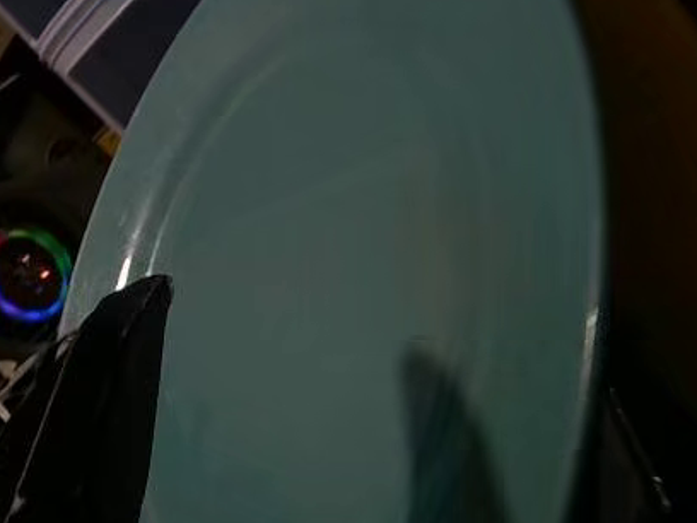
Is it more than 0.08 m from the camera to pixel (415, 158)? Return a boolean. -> true
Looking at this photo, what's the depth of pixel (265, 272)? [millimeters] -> 184
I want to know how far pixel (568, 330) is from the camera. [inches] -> 3.3
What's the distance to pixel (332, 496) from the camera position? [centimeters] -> 14.4
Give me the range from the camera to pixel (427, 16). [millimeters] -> 138
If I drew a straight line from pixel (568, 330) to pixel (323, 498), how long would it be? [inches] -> 3.1
